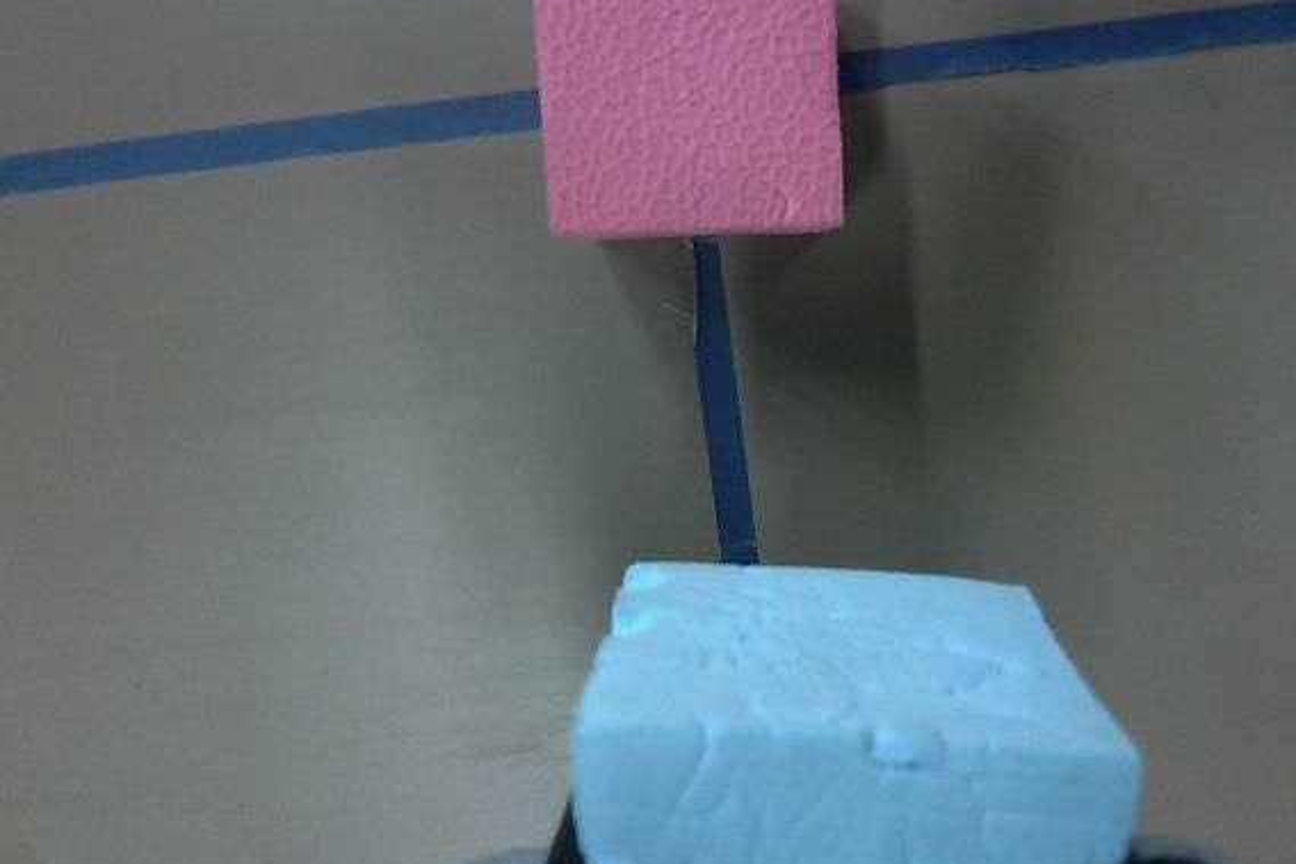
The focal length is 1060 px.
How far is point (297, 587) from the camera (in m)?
0.283
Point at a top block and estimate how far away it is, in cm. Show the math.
Pixel: (687, 26)
Opposite edges: (540, 81), (837, 70)
Span in the image = √((837 - 540)² + (81 - 70)²) = 297 px
Physical span ≈ 5.8 cm
Depth = focal length · physical span / span in the image = 1060 · 5.8 / 297 = 20.7 cm
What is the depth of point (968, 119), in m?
0.266
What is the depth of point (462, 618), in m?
0.284
